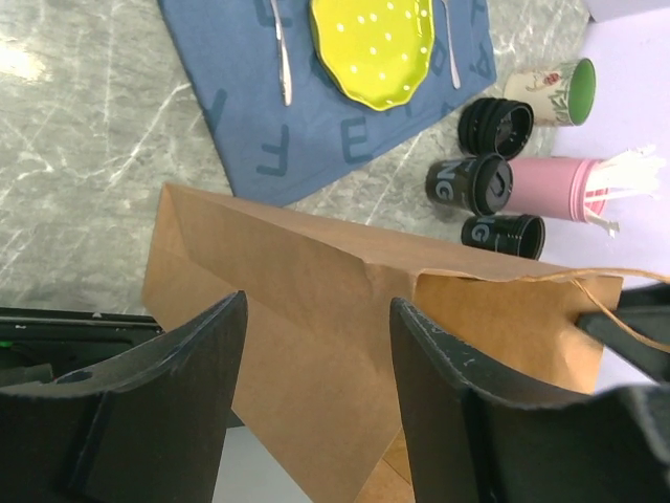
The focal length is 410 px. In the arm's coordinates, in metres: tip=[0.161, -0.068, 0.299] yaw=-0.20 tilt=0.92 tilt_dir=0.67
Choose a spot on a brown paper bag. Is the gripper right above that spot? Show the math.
Brown paper bag: at (319, 278)
Spot straight below the gripper: (120, 215)
Error right in the picture ≈ 0.035 m
Error up in the picture ≈ -0.007 m
Picture right, in the arm's axes = (cos(yaw), sin(yaw)) = (cos(-0.20), sin(-0.20)) = (0.980, -0.199)
Picture up, in the arm's axes = (-sin(yaw), cos(yaw)) = (0.199, 0.980)
Move = error right × picture right + error up × picture up = 0.035 × (0.980, -0.199) + (-0.007) × (0.199, 0.980) = (0.033, -0.014) m
Target = tip + move = (0.161, -0.068) + (0.033, -0.014) = (0.194, -0.082) m
Length of the move = √(0.033² + (-0.014)²) = 0.036 m
Lined up (within 0.02 m)? 0.036 ≥ 0.02, so no
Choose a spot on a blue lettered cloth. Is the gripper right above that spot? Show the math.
Blue lettered cloth: at (283, 152)
Spot straight below the gripper: (120, 215)
Error right in the picture ≈ 0.169 m
Error up in the picture ≈ 0.058 m
Picture right, in the arm's axes = (cos(yaw), sin(yaw)) = (cos(-0.20), sin(-0.20)) = (0.980, -0.199)
Picture up, in the arm's axes = (-sin(yaw), cos(yaw)) = (0.199, 0.980)
Move = error right × picture right + error up × picture up = 0.169 × (0.980, -0.199) + 0.058 × (0.199, 0.980) = (0.177, 0.023) m
Target = tip + move = (0.161, -0.068) + (0.177, 0.023) = (0.338, -0.045) m
Length of the move = √(0.177² + 0.023²) = 0.178 m
Lined up (within 0.02 m)? 0.178 ≥ 0.02, so no
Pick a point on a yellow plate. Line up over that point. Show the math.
Yellow plate: at (373, 44)
Spot straight below the gripper: (120, 215)
Error right in the picture ≈ 0.296 m
Error up in the picture ≈ 0.187 m
Picture right, in the arm's axes = (cos(yaw), sin(yaw)) = (cos(-0.20), sin(-0.20)) = (0.980, -0.199)
Picture up, in the arm's axes = (-sin(yaw), cos(yaw)) = (0.199, 0.980)
Move = error right × picture right + error up × picture up = 0.296 × (0.980, -0.199) + 0.187 × (0.199, 0.980) = (0.327, 0.124) m
Target = tip + move = (0.161, -0.068) + (0.327, 0.124) = (0.488, 0.056) m
Length of the move = √(0.327² + 0.124²) = 0.350 m
Lined up already (within 0.02 m)? 0.350 ≥ 0.02, so no
